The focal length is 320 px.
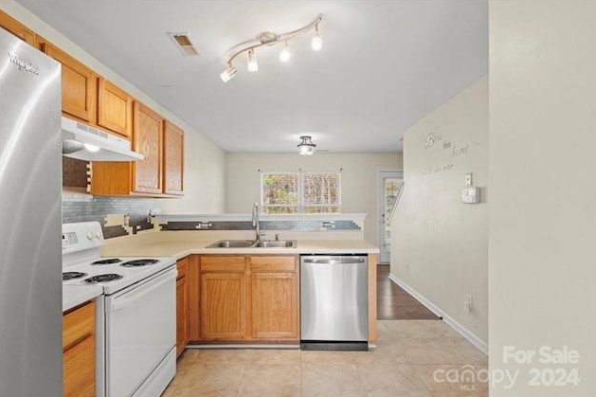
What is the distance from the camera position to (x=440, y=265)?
3631mm

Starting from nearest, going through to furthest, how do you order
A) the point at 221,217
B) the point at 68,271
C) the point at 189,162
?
the point at 68,271
the point at 221,217
the point at 189,162

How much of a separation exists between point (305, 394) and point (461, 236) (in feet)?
6.78

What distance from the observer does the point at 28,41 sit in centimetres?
154

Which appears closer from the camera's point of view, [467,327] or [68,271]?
[68,271]

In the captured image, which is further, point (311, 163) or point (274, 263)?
point (311, 163)

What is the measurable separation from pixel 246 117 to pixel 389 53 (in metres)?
2.21

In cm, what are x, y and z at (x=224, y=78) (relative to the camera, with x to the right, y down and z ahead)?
(-52, -85, 229)

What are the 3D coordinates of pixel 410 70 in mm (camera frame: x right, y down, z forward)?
(939, -1065, 2704)

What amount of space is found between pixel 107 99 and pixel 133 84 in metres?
1.04

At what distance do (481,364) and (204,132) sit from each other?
4.48 meters

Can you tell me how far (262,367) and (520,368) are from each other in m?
2.18

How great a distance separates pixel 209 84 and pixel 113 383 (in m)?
2.44

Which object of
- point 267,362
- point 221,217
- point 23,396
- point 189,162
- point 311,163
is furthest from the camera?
point 311,163

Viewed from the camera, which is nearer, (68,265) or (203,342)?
(68,265)

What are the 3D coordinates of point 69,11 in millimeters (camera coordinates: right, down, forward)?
(-1329, -1085, 1887)

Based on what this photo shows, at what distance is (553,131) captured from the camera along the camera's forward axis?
0.64m

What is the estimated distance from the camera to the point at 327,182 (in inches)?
283

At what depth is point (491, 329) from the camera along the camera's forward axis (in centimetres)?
87

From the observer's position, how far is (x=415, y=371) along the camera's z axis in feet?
8.10

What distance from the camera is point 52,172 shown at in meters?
1.02

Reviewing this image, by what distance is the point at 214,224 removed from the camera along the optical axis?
3.49 meters

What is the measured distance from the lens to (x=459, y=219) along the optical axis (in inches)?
127
